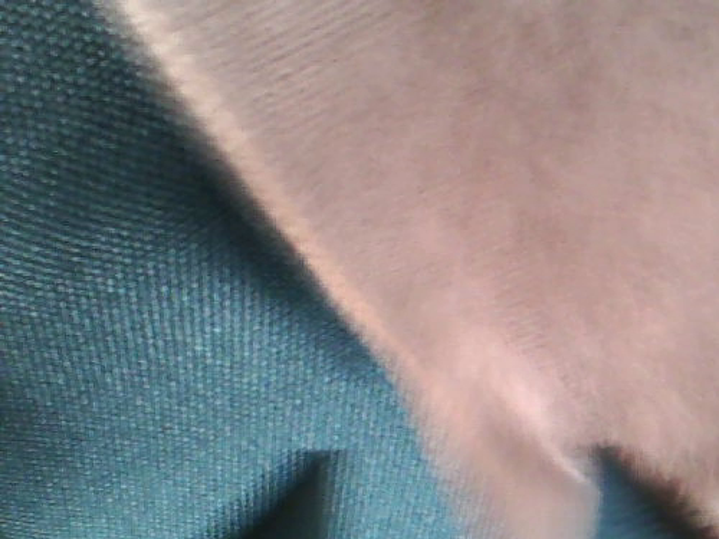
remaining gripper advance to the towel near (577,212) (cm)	2.4
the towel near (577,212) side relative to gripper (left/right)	right
